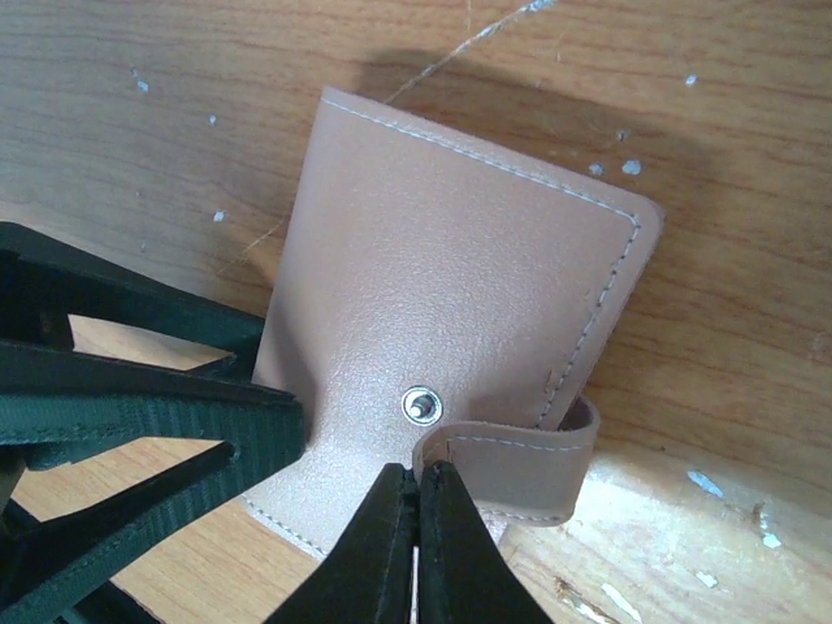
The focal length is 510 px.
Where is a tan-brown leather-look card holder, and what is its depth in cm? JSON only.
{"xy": [460, 272], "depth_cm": 9.9}
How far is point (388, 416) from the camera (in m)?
0.11
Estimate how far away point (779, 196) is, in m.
0.09
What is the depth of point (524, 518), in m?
0.10
